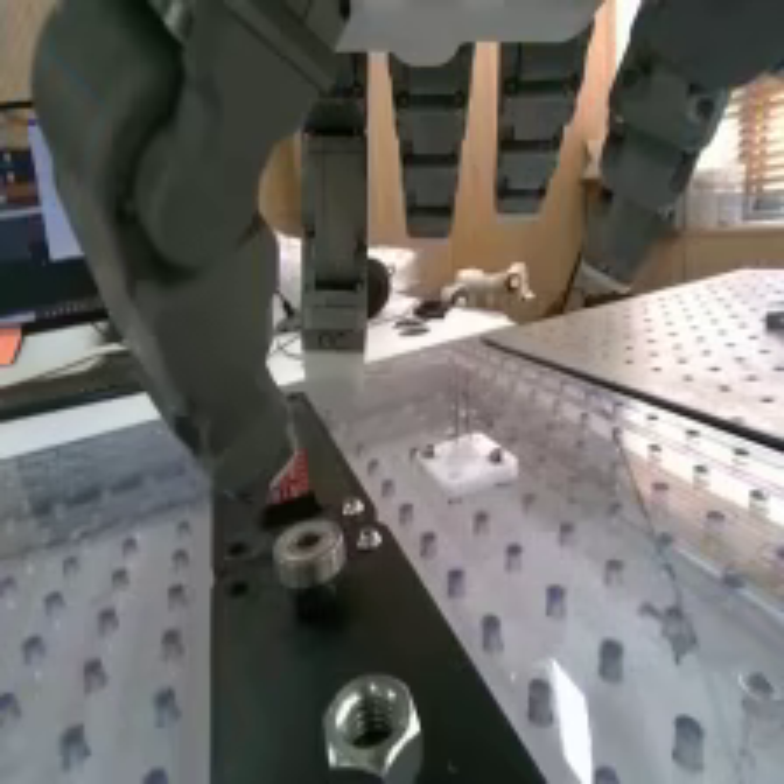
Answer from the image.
[request] If both were the same real size, which would look bigger in the photo: the hex nut @ (372, 726) or the round metal bearing?
[reply] The hex nut
[request] If a portrait-mode effect kept the foreground crisp and blurred the background, which of the round metal bearing or the hex nut @ (372, 726) would end up blurrier?
[reply] The round metal bearing
